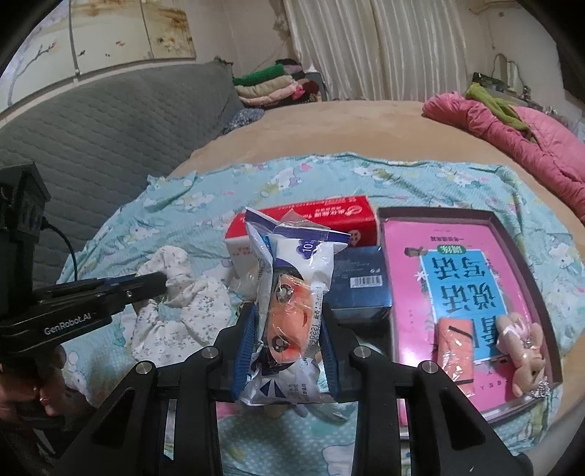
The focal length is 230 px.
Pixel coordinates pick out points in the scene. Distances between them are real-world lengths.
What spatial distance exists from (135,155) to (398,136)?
982 millimetres

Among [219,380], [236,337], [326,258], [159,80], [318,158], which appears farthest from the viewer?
[159,80]

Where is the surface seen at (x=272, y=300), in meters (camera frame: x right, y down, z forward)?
(-0.007, 0.023, 0.105)

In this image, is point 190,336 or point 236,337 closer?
point 236,337

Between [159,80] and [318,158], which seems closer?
[318,158]

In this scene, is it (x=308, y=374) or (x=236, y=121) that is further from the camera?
(x=236, y=121)

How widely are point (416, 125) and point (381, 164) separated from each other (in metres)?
0.505

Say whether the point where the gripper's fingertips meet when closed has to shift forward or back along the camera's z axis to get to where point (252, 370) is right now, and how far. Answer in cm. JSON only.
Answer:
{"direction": "back", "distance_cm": 2.7}

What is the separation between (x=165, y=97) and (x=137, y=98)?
0.197 meters

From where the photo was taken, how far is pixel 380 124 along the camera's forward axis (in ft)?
2.610

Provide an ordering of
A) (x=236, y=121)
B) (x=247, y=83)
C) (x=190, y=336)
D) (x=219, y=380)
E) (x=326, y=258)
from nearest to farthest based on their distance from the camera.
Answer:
1. (x=219, y=380)
2. (x=326, y=258)
3. (x=190, y=336)
4. (x=236, y=121)
5. (x=247, y=83)

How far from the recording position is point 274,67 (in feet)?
4.687

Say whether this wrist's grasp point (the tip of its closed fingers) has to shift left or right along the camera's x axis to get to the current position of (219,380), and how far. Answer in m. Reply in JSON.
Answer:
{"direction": "left", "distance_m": 0.024}

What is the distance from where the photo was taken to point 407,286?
0.247m

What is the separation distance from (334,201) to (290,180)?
278 mm

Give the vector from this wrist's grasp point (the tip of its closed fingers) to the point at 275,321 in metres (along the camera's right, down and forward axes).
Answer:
(-0.007, -0.004, -0.028)

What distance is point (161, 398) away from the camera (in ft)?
0.192

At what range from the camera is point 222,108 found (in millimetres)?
1275

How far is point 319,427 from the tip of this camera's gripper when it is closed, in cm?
13.1

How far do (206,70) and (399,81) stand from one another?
7.228ft

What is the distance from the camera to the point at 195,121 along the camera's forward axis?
1.023 meters

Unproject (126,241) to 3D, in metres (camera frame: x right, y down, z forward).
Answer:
(-0.401, -0.023, 0.455)

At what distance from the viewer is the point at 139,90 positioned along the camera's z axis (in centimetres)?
65.4

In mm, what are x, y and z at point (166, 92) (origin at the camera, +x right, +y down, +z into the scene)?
(-619, -808, 815)

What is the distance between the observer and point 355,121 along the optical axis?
2.841 ft

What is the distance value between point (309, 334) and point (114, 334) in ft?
1.161

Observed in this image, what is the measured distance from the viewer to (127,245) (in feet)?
1.453
